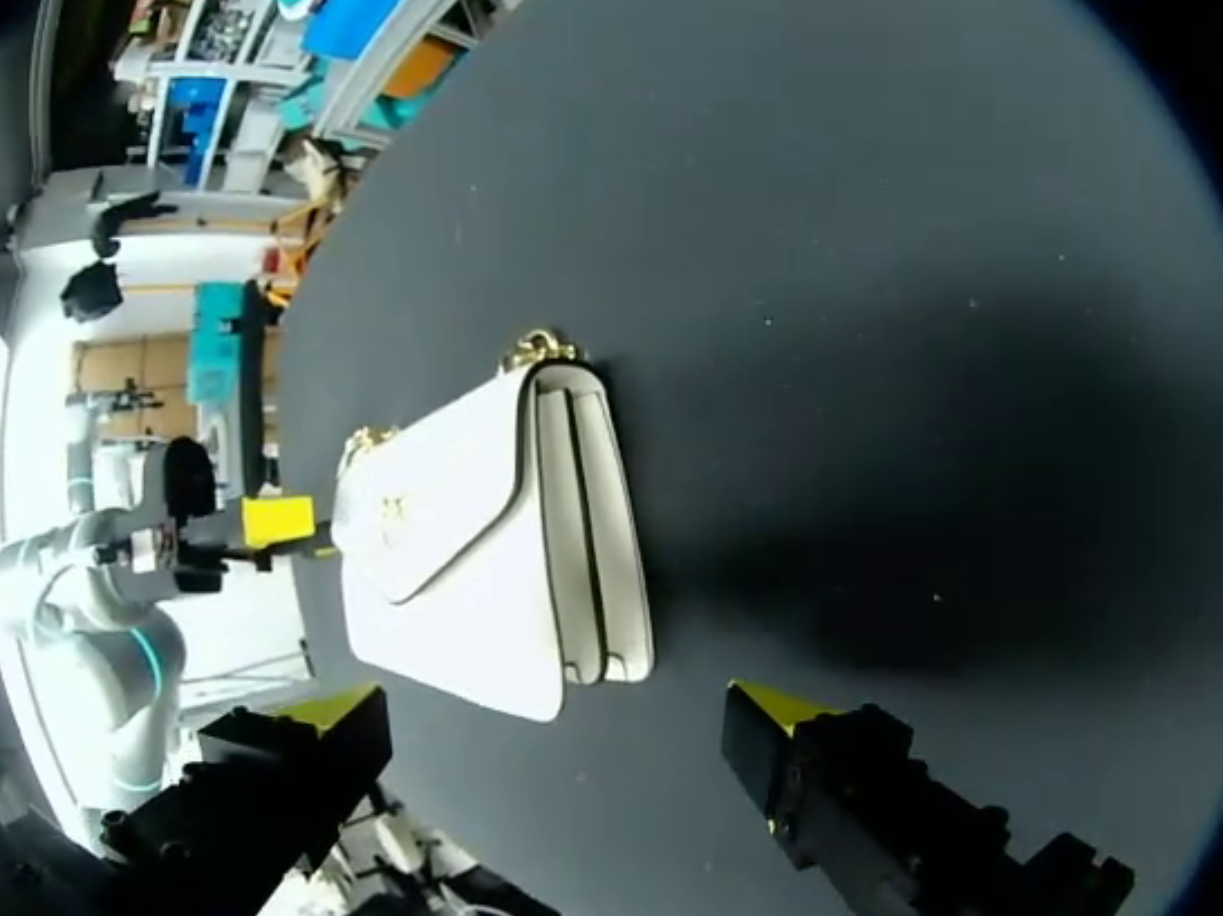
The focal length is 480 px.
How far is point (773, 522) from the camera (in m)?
0.150
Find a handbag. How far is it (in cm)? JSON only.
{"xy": [487, 543], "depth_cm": 17.8}
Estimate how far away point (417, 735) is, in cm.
38.9
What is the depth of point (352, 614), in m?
0.290
